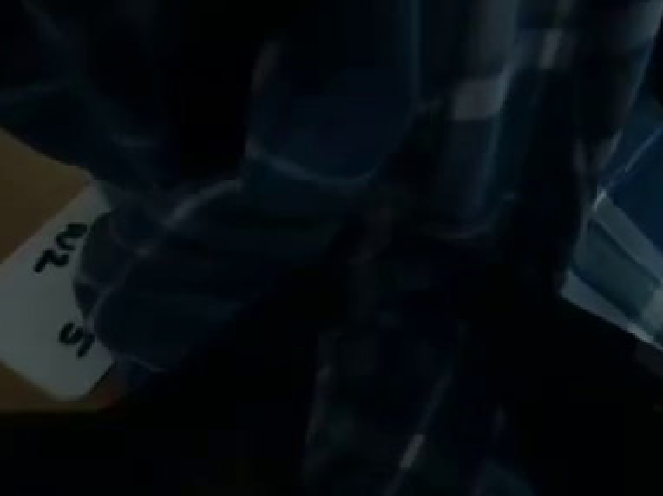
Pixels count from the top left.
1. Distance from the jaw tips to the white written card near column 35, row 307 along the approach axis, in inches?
0.5 inches
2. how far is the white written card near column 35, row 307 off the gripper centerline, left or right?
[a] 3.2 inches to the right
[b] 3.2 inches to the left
b
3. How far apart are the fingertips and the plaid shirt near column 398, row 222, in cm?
1.5 centimeters
